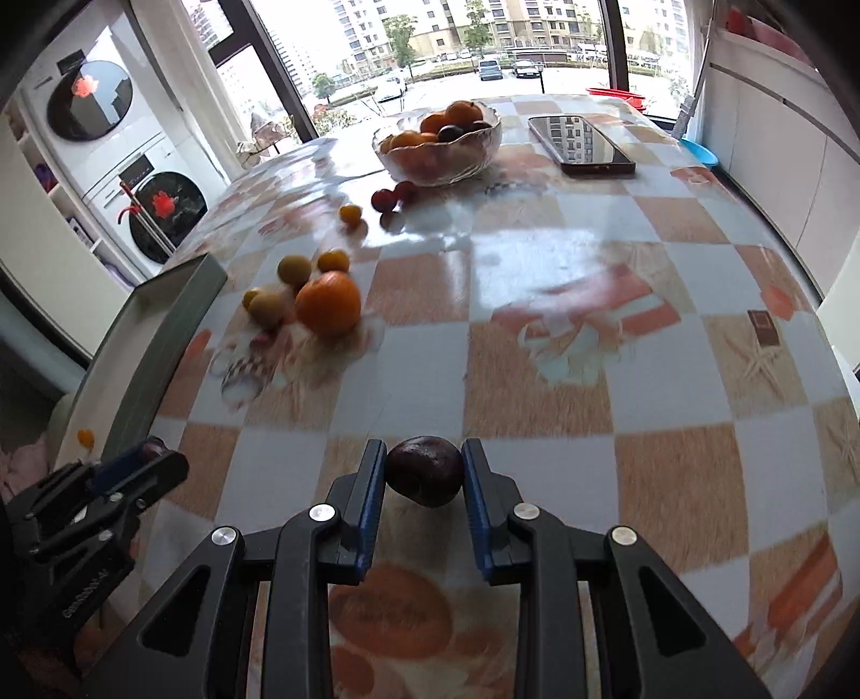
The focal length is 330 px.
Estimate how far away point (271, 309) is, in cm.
20.5
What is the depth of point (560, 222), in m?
0.196
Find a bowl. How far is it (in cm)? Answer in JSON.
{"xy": [428, 163], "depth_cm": 23.6}
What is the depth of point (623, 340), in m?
0.139
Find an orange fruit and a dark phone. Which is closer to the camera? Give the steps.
Orange fruit: pixel (329, 299), depth: about 17.2 cm
Dark phone: pixel (578, 147), depth: about 24.0 cm
Compare the depths: 17.2 < 24.0
Closer: orange fruit
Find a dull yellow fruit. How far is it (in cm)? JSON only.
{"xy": [294, 270], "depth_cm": 22.0}
